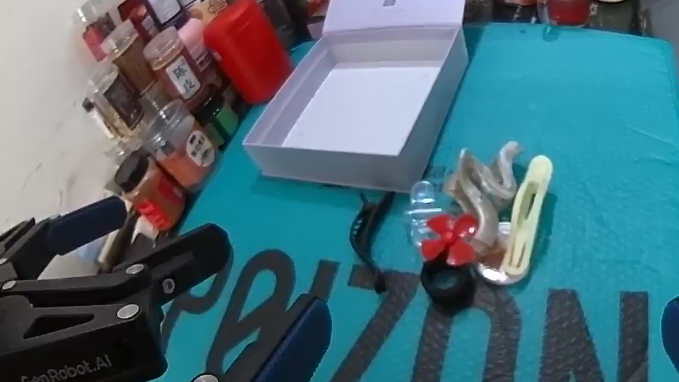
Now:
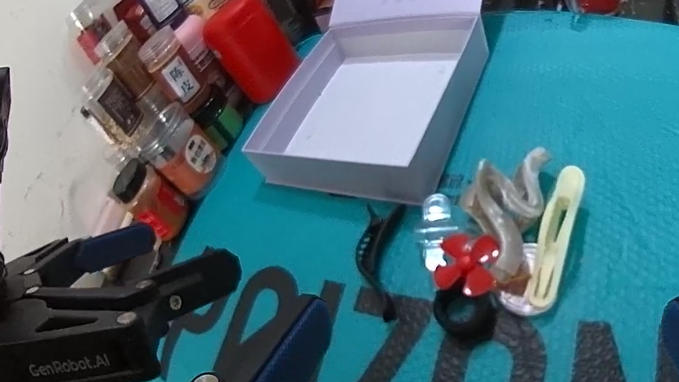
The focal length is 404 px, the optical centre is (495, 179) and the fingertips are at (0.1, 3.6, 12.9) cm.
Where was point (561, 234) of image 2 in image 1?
[531, 214]
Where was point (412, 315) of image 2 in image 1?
[401, 287]
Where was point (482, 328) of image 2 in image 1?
[463, 295]
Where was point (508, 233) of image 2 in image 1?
[486, 211]
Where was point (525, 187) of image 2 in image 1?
[501, 173]
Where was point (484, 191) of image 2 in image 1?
[465, 176]
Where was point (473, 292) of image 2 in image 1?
[456, 263]
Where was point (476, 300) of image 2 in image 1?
[458, 270]
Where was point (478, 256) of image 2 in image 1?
[459, 232]
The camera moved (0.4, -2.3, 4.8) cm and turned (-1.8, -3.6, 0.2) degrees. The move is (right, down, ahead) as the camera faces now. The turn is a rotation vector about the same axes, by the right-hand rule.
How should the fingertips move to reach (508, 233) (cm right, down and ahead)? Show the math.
Match in image 1: (486, 211)
Lens distortion: small
With the camera's turn undone = (486, 211) rotated by (1.8, 3.6, -0.2) degrees = (511, 198)
Parallax in y = 198 - 233 = -35 px
Pixels from centre = 198 - 179 = 19 px
Depth = (focal length * move down - pixels from centre * move ahead) / parallax = (404 * (-2.3) - 19 * 4.8) / (-35) = (-929.2 - 91.2) / (-35) = -1020.4 / (-35) = 29.2 cm
Right of the camera = (x - centre x) * depth / focal length = (508 - 495) * 29.2 / 404 = 0.9 cm
Down from the camera = (y - centre y) * depth / focal length = (233 - 179) * 29.2 / 404 = 3.9 cm
From the fingertips = (right, down, depth) - fingertips = (0.9, 3.9, 29.2) - (0.1, 3.6, 12.9) = (0.8, 0.3, 16.3) cm
Between the fingers? no
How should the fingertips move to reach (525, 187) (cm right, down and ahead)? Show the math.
Match in image 1: (501, 173)
Lens distortion: small
With the camera's turn undone = (501, 173) rotated by (1.8, 3.6, -0.2) degrees = (526, 160)
Parallax in y = 160 - 187 = -27 px
Pixels from centre = 160 - 179 = -19 px
Depth = (focal length * move down - pixels from centre * move ahead) / parallax = (404 * (-2.3) - (-19) * 4.8) / (-27) = (-929.2 - (-91.2)) / (-27) = -838 / (-27) = 31.0 cm
Right of the camera = (x - centre x) * depth / focal length = (525 - 495) * 31.0 / 404 = 2.3 cm
Down from the camera = (y - centre y) * depth / focal length = (187 - 179) * 31.0 / 404 = 0.6 cm
From the fingertips = (right, down, depth) - fingertips = (2.3, 0.6, 31.0) - (0.1, 3.6, 12.9) = (2.2, -3.0, 18.1) cm
Between the fingers? no
